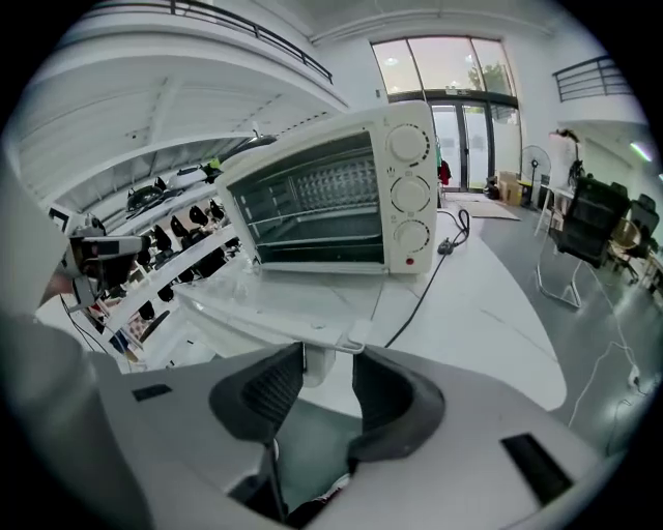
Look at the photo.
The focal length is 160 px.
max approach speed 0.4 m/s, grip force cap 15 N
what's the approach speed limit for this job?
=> 0.4 m/s
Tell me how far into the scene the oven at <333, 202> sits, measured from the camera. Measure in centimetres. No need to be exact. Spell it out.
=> Forty-eight centimetres.
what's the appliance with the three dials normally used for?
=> toasting, baking or reheating food
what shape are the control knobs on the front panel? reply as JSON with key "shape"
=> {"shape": "round"}
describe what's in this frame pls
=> A gripper faces a white toaster oven on a white table in a bright, open room with chairs, a fan and glass doors in the background.
